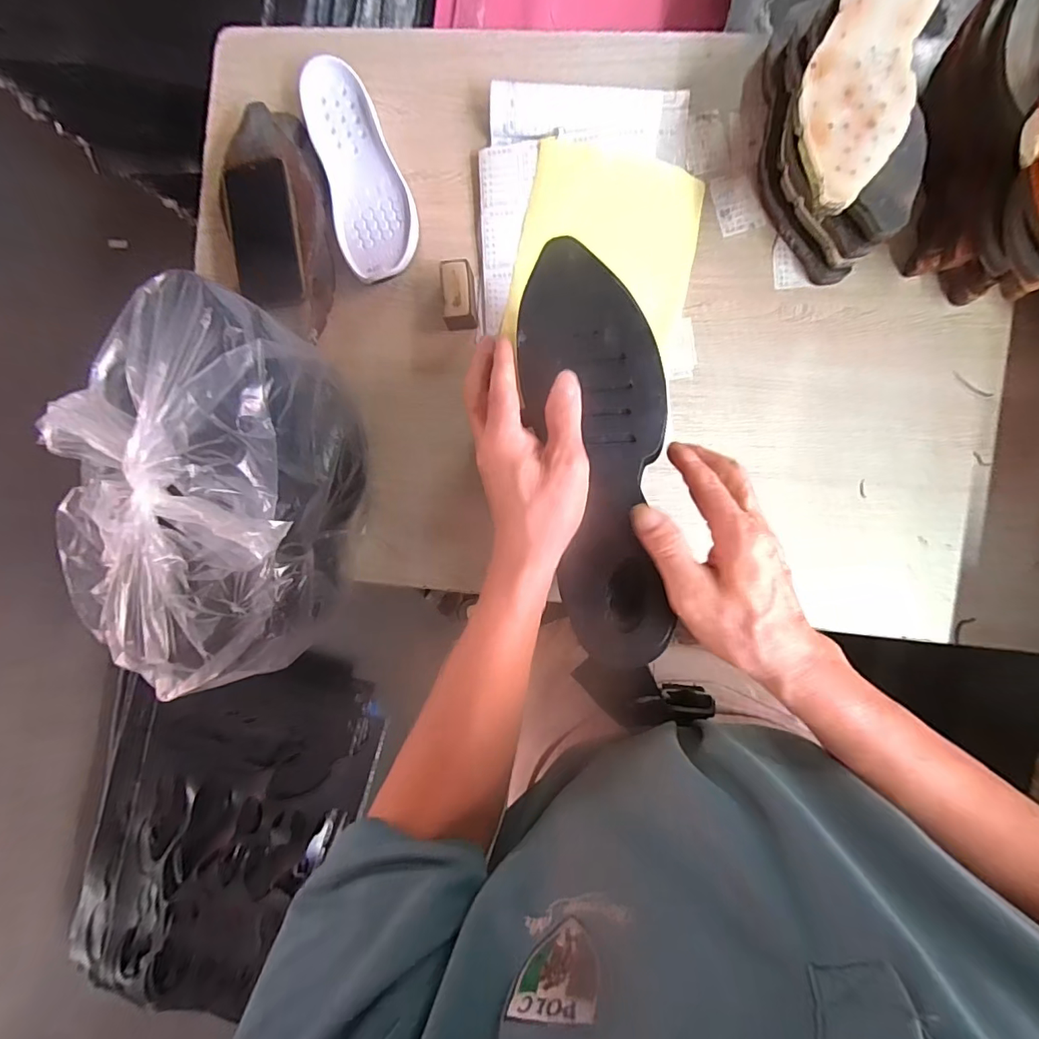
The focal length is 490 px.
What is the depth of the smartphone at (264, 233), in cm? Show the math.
Opposite edges: (253, 161), (276, 309)
True size parallel to the image plane ≈ 17.1 cm
Size in pixels = sqrt((276 - 253)^2 + (309 - 161)^2) = 150 px
Depth = focal length * true size / size in pixels = 490 * 17.1 / 150 = 55.9 cm
